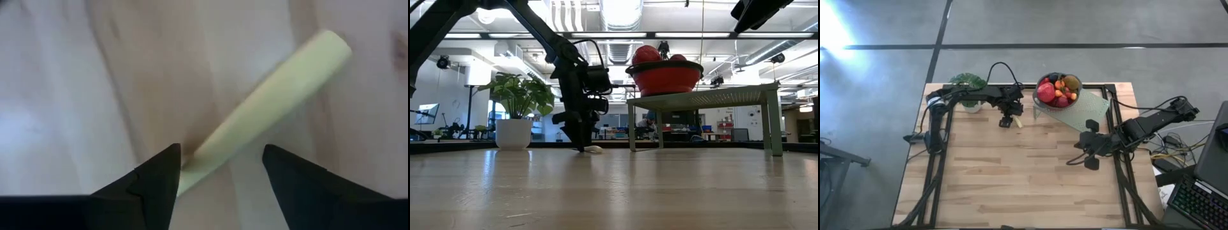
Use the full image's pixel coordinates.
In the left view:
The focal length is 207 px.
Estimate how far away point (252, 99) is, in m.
0.097
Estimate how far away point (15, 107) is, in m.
0.106
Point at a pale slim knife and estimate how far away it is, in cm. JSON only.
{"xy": [274, 83], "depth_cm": 9.4}
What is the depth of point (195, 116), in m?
0.100
